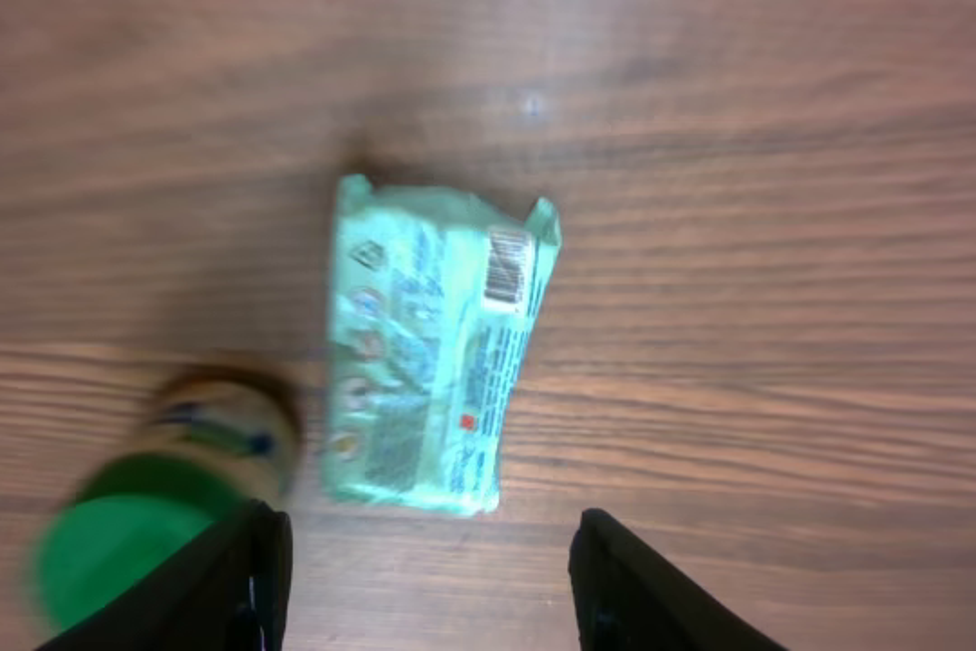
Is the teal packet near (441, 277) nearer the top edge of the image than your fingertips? yes
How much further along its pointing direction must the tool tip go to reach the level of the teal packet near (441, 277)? 0.117 metres
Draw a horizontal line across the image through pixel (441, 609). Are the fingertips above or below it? above
